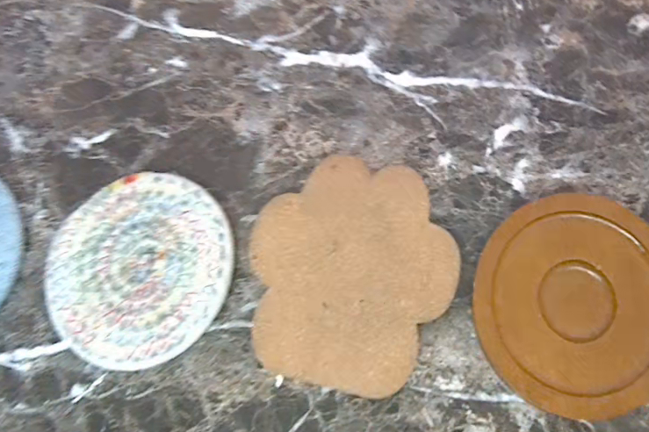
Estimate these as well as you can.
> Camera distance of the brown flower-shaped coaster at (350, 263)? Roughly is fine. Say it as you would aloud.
Three hundred twenty-four millimetres
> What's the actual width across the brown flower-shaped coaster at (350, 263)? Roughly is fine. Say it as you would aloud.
One hundred fourteen millimetres
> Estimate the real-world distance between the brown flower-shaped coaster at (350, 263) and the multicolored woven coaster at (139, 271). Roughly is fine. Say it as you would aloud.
One hundred nineteen millimetres
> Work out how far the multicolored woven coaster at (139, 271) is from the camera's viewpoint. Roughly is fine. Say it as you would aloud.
Three hundred thirty-one millimetres
